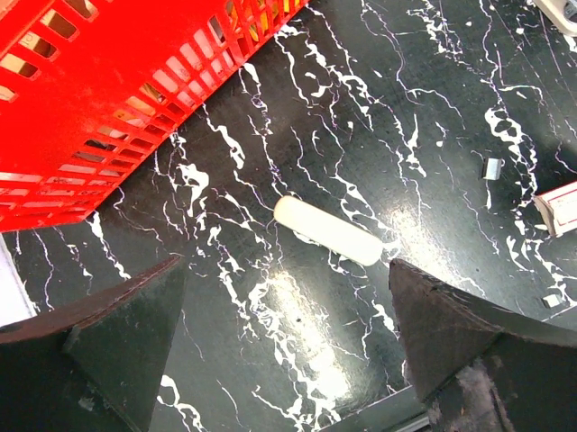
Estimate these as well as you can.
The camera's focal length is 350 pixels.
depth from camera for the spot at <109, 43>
It's about 216 mm away.
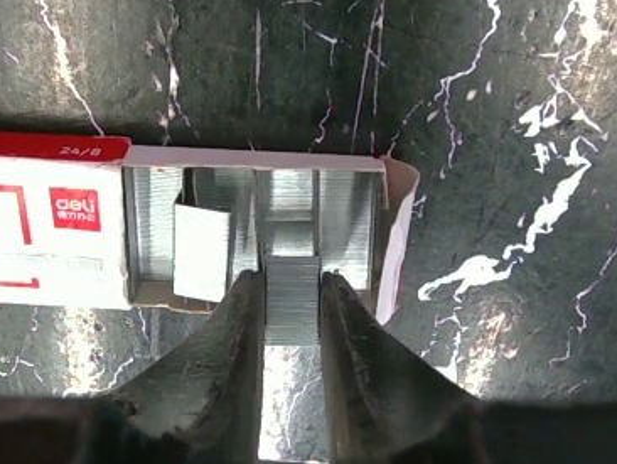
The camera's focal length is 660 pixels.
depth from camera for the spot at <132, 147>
It's about 136 mm away.
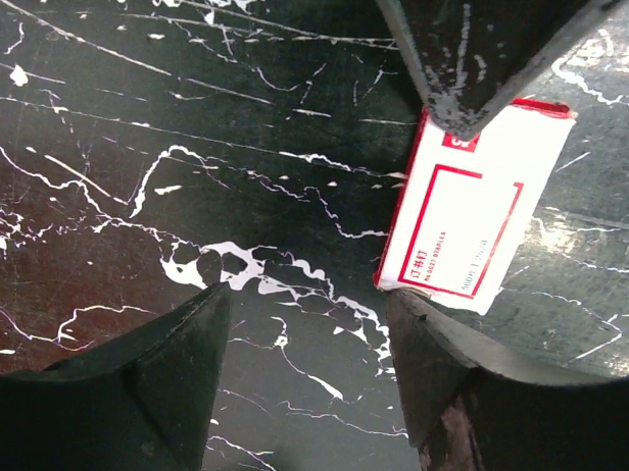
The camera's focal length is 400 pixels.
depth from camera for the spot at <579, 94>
It's about 114 mm away.
